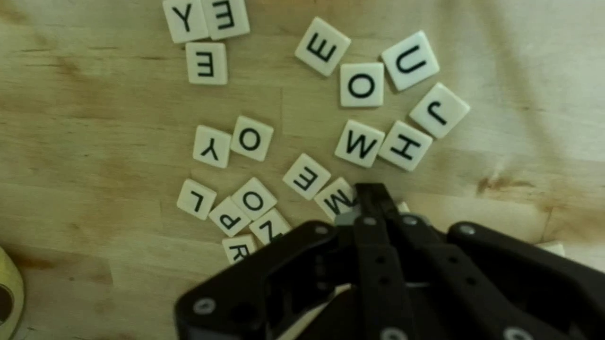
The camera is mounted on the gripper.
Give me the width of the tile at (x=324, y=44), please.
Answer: Roughly 1.9 cm
